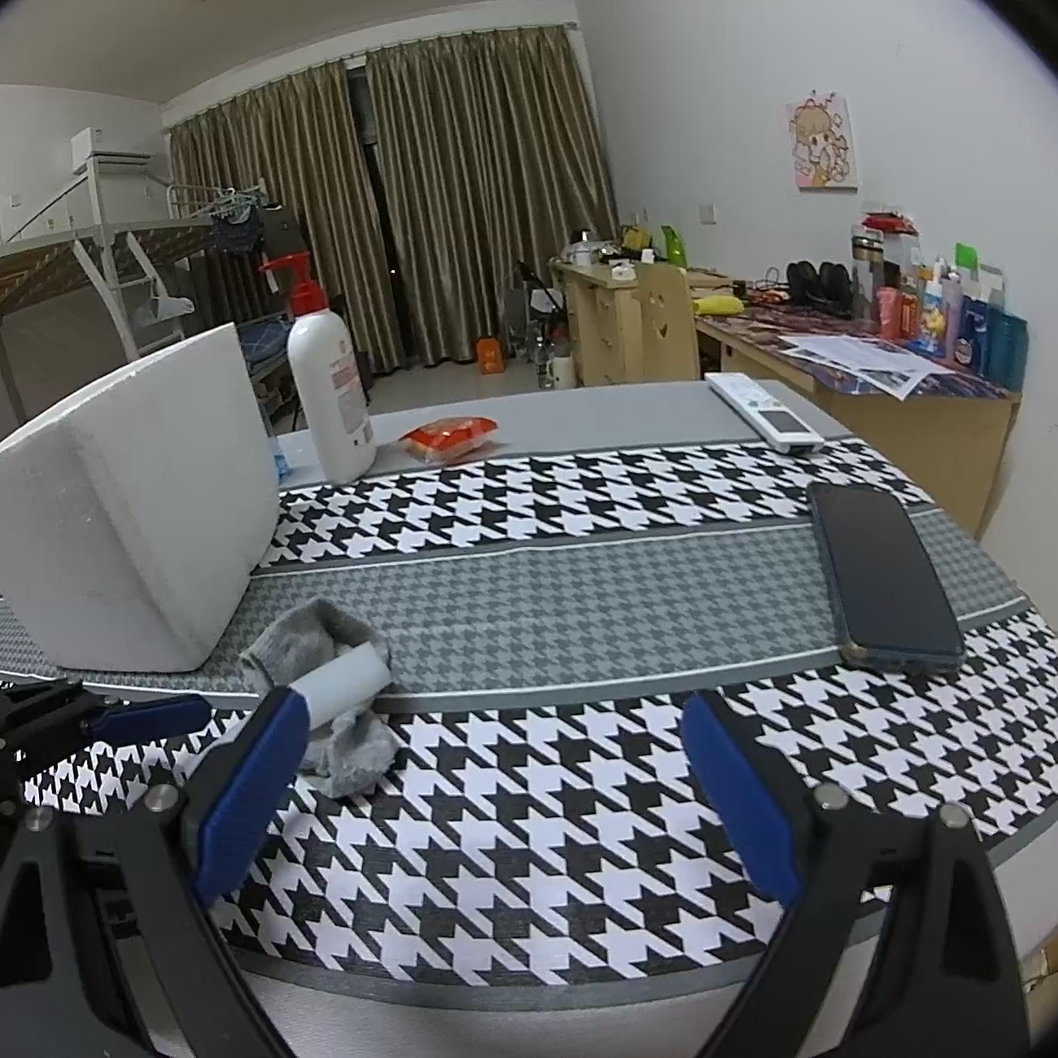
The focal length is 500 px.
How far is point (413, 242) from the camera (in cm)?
311.9
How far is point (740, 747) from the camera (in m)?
0.084
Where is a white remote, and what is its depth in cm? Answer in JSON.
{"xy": [748, 398], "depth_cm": 41.0}
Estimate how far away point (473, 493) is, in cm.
36.2
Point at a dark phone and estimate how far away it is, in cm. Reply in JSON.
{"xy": [893, 615], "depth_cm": 18.6}
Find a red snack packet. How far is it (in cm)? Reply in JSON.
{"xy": [445, 439], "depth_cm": 39.5}
